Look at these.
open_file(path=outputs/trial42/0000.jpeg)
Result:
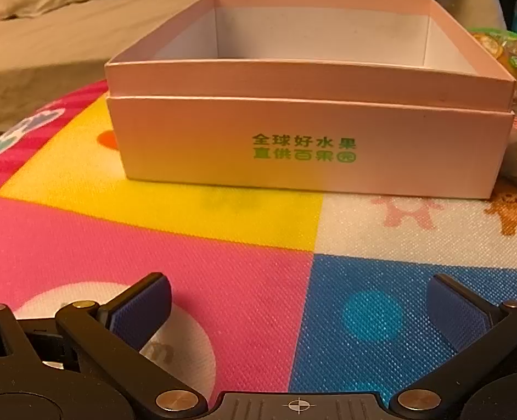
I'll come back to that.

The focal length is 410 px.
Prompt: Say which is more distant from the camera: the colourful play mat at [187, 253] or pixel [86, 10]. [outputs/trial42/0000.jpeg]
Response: Pixel [86, 10]

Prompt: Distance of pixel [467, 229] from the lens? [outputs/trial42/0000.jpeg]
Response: 17.7 centimeters

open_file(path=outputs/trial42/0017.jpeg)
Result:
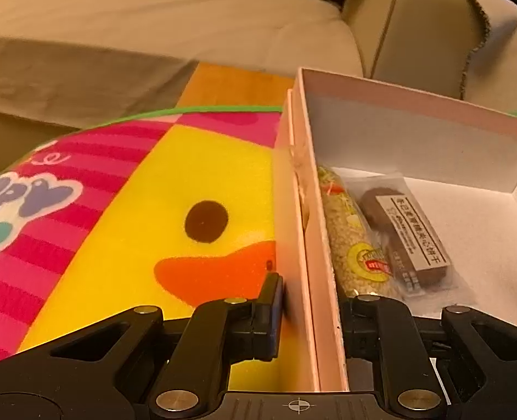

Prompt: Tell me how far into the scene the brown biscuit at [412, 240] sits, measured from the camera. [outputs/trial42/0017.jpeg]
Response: 20.7 centimeters

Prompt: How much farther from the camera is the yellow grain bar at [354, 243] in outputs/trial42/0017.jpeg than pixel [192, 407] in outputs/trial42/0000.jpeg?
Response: 12.2 centimeters

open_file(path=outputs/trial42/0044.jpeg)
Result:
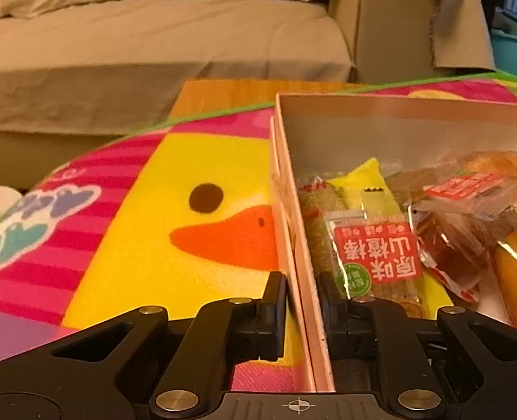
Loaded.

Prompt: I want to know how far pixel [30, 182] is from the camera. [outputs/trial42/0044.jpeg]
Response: 98.6 centimeters

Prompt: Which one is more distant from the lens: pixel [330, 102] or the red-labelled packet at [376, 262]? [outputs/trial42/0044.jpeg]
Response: Pixel [330, 102]

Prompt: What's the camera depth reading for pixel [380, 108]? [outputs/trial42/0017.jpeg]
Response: 23.5 centimeters

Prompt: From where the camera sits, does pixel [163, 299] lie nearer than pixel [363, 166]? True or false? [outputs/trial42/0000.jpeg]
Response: True

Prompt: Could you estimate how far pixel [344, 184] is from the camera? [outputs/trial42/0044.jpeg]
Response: 20.9 centimeters

